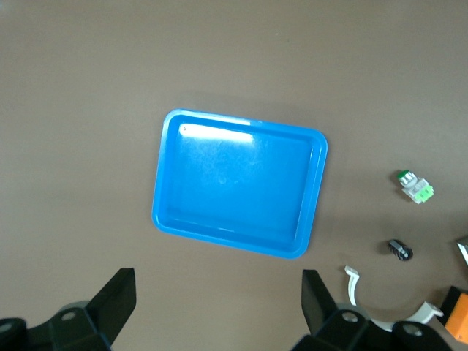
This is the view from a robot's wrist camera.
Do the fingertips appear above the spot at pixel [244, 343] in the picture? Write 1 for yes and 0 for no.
1.
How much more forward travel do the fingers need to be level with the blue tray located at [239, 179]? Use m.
0.439 m or so.
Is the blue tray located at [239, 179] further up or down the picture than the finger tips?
The blue tray located at [239, 179] is further up in the picture.
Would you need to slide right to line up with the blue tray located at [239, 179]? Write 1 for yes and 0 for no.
1
